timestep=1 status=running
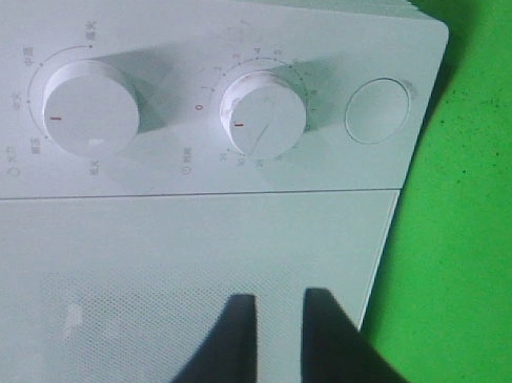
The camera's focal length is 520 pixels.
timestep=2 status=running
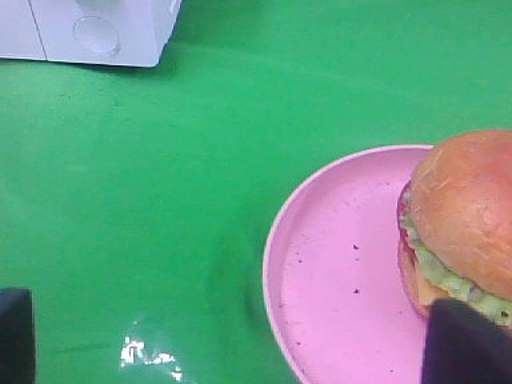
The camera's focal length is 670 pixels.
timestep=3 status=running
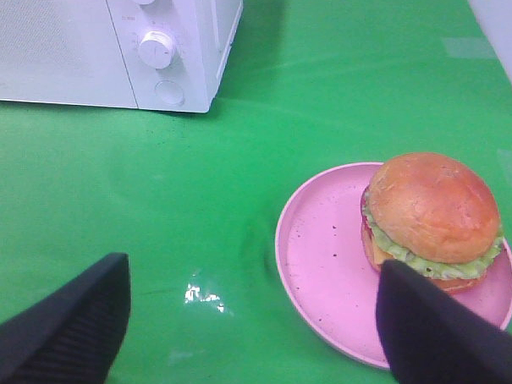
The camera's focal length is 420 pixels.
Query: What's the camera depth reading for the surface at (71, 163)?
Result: about 51.0 centimeters
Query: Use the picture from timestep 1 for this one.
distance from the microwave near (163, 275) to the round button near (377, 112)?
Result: about 14.3 centimeters
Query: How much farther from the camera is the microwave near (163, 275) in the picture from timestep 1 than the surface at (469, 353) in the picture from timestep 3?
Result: 20.9 centimeters
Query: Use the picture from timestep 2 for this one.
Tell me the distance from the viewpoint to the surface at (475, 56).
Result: about 56.9 centimeters
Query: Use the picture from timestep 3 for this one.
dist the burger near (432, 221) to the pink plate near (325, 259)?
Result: about 12.3 centimeters
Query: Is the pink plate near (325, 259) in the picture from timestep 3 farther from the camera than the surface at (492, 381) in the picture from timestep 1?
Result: yes
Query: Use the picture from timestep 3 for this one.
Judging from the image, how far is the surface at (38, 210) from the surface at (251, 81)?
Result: about 31.9 centimeters
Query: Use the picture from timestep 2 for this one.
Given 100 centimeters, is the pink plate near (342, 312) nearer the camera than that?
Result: yes
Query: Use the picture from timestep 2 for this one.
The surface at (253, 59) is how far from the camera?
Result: about 56.2 centimeters
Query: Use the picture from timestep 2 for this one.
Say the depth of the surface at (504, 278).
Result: about 34.7 centimeters
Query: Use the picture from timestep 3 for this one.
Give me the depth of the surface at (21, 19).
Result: about 45.2 centimeters
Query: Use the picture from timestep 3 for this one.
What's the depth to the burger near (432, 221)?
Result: about 33.6 centimeters
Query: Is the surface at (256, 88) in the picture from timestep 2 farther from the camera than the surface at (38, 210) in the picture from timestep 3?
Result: yes
